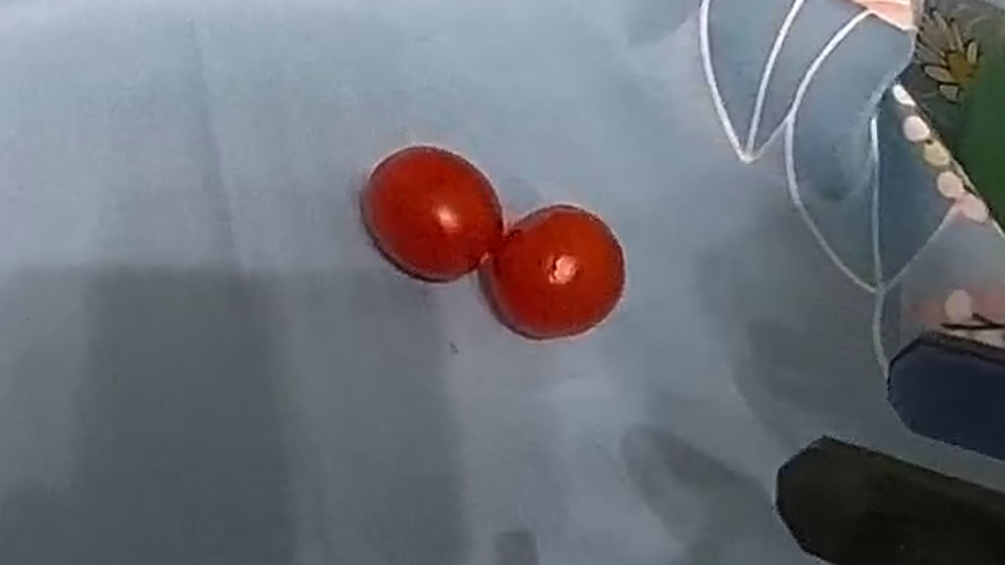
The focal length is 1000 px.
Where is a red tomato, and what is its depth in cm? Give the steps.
Pixel: (432, 210)
Edges: (387, 157), (475, 267)
Size in the image = √((475 − 387)² + (267 − 157)²) = 141 px
Real size ≈ 2.9 cm
Depth = focal length × real size ÷ size in the image = 1000 × 2.9 ÷ 141 = 20.6 cm
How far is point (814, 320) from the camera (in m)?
0.231
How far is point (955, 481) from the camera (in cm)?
11.8
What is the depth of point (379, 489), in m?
0.187
